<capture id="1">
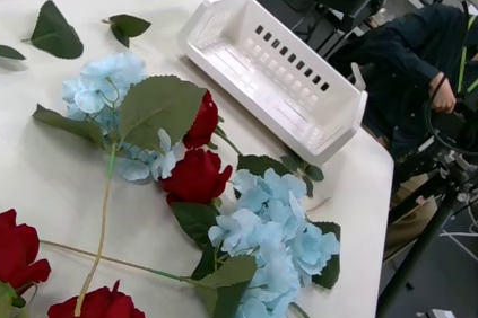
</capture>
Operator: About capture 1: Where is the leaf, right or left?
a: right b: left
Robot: b: left
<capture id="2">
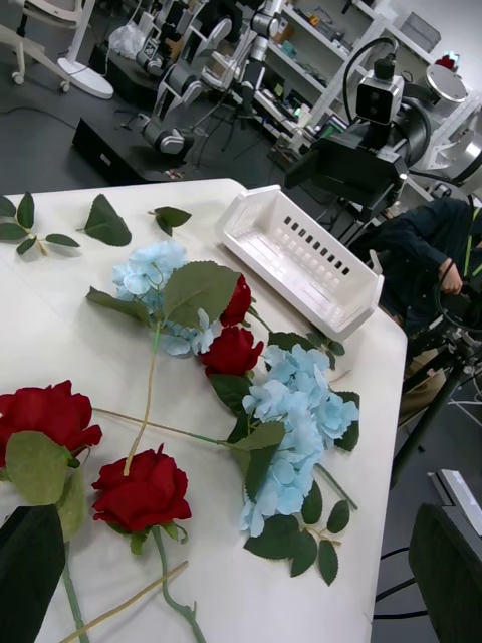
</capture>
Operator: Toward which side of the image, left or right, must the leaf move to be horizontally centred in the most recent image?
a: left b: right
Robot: b: right
